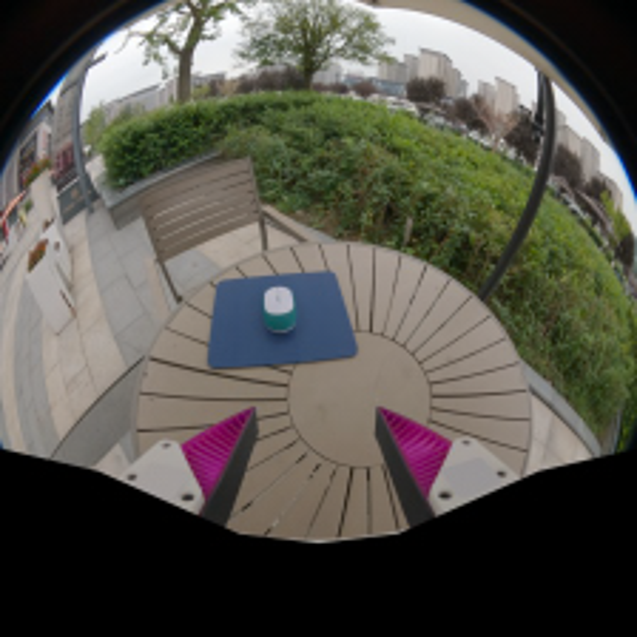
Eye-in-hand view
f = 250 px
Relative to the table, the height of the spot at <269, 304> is 47mm.
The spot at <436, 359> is 0mm above the table.
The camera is 367mm above the table.
